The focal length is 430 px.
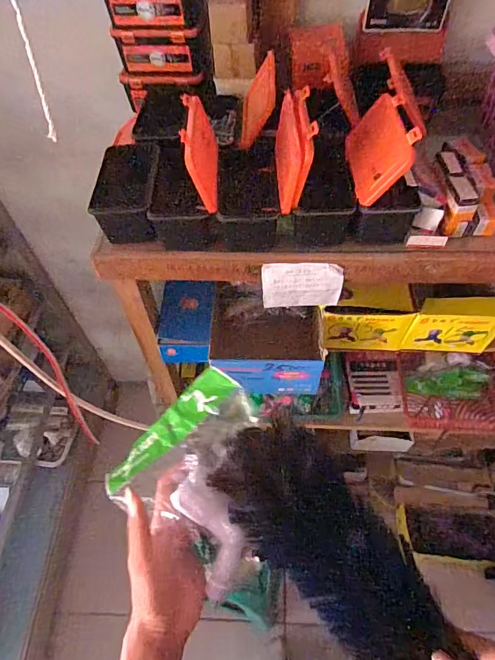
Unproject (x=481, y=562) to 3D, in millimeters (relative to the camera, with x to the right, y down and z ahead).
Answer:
(743, 739, 1355)

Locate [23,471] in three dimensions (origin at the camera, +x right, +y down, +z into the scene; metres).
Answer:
(-0.711, 0.450, 1.353)

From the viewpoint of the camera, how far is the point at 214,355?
781mm

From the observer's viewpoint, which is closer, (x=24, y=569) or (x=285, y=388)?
(x=285, y=388)

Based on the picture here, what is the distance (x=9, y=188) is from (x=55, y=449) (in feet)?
2.76

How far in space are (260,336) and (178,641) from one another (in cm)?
50.0

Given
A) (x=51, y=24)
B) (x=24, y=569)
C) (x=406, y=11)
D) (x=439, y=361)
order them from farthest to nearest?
(x=24, y=569) > (x=439, y=361) > (x=51, y=24) > (x=406, y=11)

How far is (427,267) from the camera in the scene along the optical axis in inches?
22.09

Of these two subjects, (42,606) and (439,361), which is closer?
(439,361)

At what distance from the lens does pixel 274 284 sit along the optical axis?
1.957 ft

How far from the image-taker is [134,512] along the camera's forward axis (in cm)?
37.2

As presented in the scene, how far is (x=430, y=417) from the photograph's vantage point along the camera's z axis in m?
0.94

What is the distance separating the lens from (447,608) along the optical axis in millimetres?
1351

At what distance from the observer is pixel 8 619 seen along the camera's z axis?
121.1 centimetres

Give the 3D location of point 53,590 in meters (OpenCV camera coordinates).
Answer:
(-0.605, 0.812, 1.329)

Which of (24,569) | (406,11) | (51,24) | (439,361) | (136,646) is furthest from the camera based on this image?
(24,569)

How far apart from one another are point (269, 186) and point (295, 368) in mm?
281

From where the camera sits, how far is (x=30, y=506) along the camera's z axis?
134.9 centimetres

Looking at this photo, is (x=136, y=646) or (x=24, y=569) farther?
(x=24, y=569)

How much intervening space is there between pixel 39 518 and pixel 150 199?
1.23 meters

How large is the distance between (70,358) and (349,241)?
1232 millimetres

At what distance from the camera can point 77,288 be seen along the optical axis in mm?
1418

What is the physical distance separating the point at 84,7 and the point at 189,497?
796 millimetres
